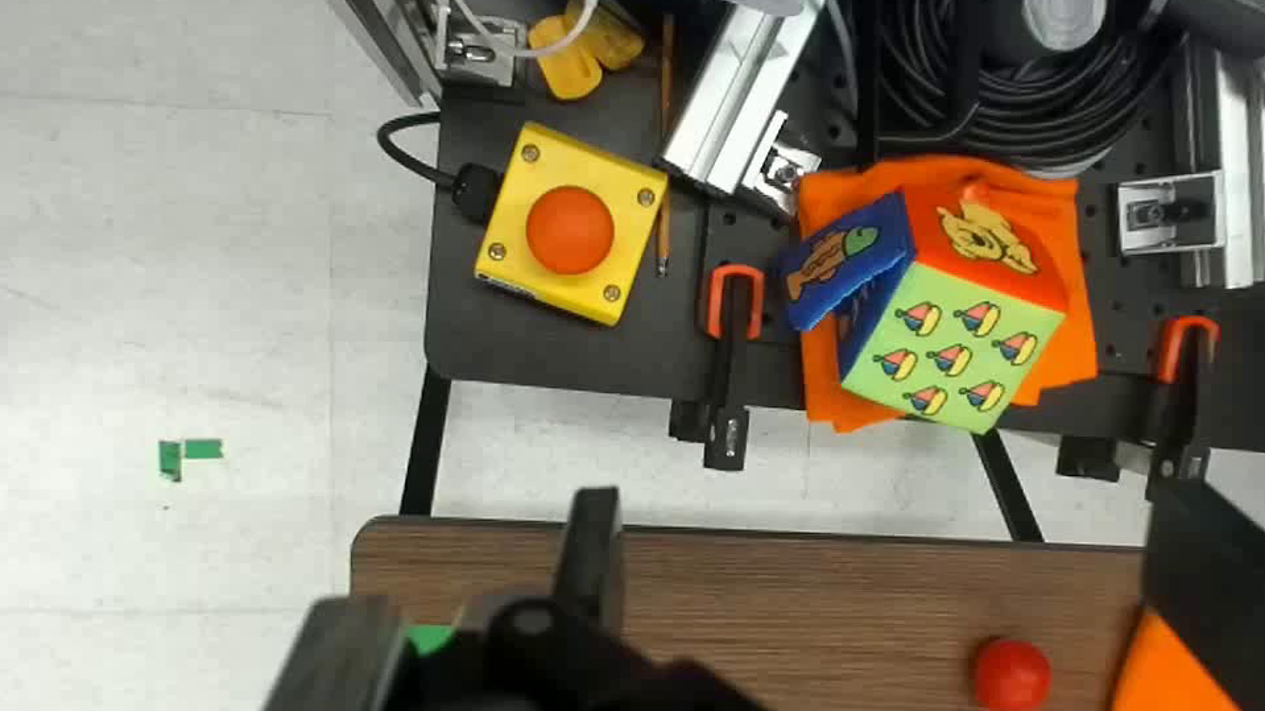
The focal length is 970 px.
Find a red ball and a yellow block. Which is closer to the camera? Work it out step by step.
Red ball: pixel (1011, 664), depth ≈ 57.8 cm
Yellow block: pixel (565, 162), depth ≈ 41.5 cm
Compare the depths: 41.5 < 57.8
Closer: yellow block
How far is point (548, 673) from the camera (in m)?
0.10
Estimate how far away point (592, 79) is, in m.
0.45
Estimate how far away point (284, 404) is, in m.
1.21
